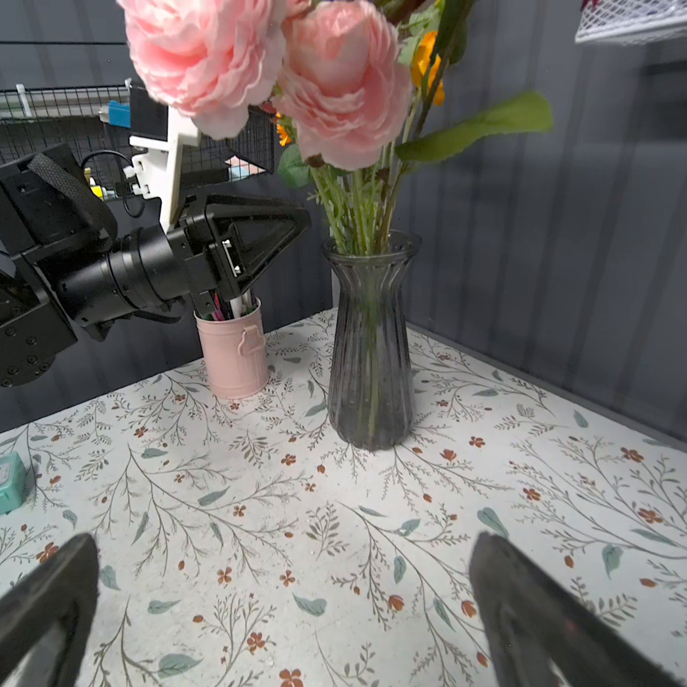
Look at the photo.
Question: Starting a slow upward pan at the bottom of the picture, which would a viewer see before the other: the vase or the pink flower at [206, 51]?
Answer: the vase

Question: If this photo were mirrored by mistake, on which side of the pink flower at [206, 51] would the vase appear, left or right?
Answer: left

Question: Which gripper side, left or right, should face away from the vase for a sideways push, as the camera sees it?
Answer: left

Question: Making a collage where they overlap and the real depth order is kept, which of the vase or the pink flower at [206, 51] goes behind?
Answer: the vase

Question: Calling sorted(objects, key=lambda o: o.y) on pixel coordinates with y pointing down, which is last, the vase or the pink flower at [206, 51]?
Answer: the vase

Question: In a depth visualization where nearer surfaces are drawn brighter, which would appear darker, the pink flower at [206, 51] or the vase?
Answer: the vase

